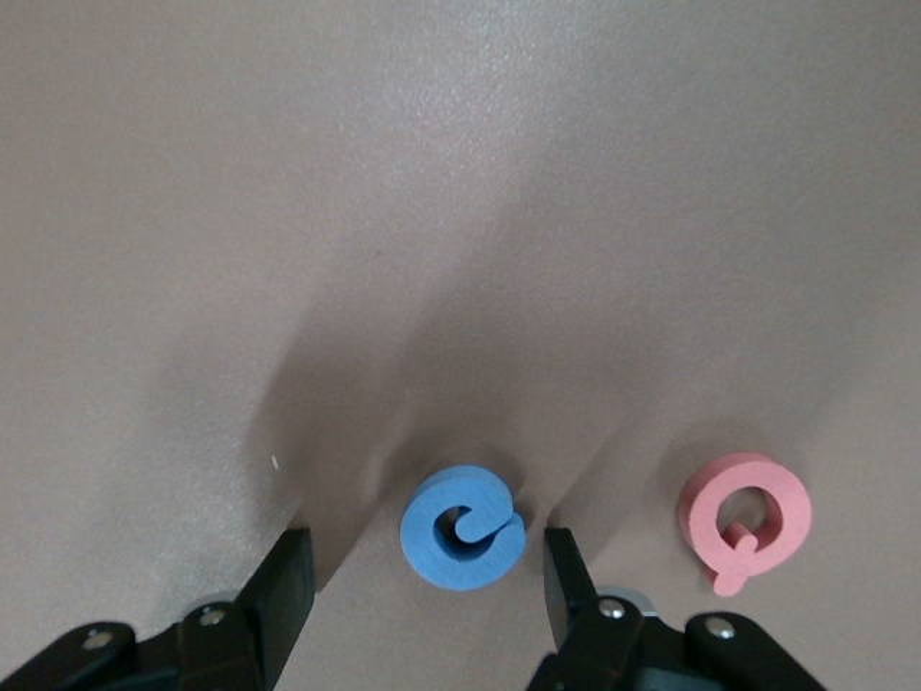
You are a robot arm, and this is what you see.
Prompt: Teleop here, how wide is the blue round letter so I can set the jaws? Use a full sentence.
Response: Width-wise, the blue round letter comes in at 3.2 centimetres.

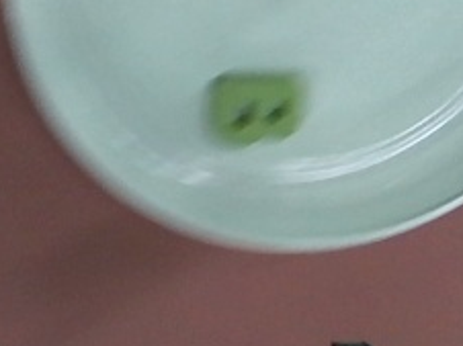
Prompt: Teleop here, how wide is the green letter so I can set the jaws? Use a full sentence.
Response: Width-wise, the green letter comes in at 3.2 centimetres.

